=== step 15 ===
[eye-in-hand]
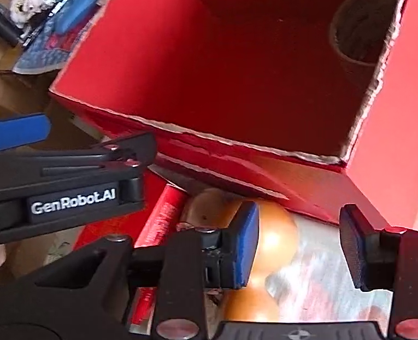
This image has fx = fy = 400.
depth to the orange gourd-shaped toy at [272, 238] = 21 centimeters
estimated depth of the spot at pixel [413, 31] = 14 centimeters
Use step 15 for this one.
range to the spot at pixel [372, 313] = 20 centimeters
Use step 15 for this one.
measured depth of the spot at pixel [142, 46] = 34 centimeters
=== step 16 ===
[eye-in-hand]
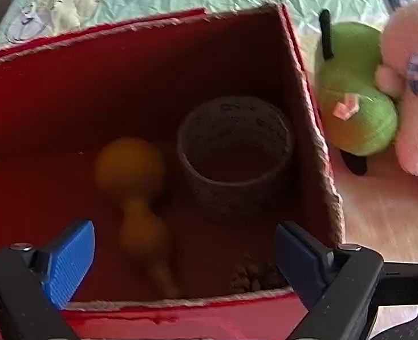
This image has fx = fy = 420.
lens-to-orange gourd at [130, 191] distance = 27 centimeters
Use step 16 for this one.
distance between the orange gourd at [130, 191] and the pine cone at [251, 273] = 9 centimeters
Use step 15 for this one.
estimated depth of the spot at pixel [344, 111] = 26 centimeters
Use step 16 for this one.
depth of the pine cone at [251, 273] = 25 centimeters
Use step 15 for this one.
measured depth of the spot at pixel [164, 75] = 36 centimeters
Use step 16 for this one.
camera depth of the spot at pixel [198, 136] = 27 centimeters
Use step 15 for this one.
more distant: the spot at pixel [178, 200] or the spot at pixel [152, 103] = The spot at pixel [152, 103]
